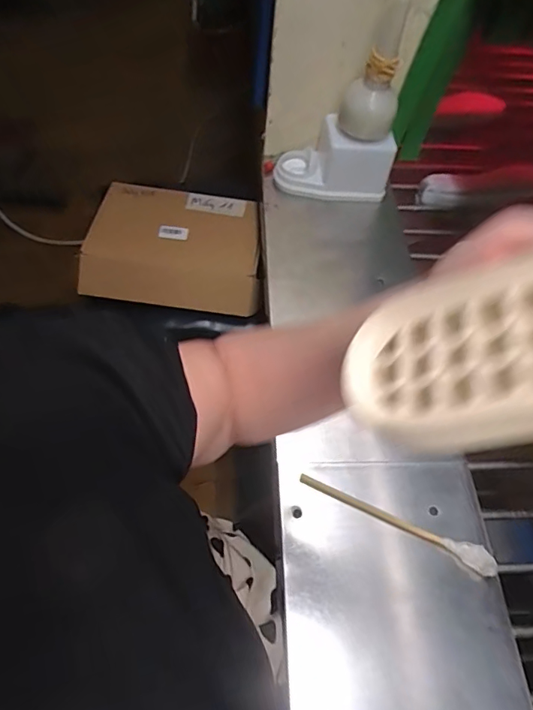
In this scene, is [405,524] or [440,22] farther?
[440,22]

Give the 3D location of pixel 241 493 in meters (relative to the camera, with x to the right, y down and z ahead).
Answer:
(-0.067, 0.367, 1.299)

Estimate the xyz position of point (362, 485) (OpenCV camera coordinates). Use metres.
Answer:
(0.115, 0.156, 0.586)

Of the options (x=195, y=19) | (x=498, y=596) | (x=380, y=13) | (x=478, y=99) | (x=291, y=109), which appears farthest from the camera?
(x=195, y=19)

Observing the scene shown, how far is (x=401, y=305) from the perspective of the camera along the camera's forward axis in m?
0.249

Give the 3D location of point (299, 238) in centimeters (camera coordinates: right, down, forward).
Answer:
(5.2, -18.5, 77.9)

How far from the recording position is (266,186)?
2.938 ft

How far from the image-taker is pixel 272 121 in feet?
2.794

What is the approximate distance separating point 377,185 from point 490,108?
399 millimetres

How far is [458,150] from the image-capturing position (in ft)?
3.416

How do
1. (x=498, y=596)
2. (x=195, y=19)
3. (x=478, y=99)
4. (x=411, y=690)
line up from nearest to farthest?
(x=411, y=690) < (x=498, y=596) < (x=478, y=99) < (x=195, y=19)

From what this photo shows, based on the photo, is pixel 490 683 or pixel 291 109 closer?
pixel 490 683

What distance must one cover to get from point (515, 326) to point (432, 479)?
0.427 meters

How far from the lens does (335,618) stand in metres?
0.515

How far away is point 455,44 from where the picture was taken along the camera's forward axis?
30.06 inches

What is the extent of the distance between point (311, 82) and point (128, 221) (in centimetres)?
38.4

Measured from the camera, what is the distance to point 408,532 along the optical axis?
1.822 ft

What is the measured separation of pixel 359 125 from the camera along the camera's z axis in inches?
30.29

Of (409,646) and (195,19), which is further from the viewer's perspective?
(195,19)

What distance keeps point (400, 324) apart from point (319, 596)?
39.3 cm

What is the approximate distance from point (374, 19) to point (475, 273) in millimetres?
688

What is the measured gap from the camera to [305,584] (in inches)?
20.98

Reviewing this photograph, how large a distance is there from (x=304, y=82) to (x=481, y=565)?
0.744 m
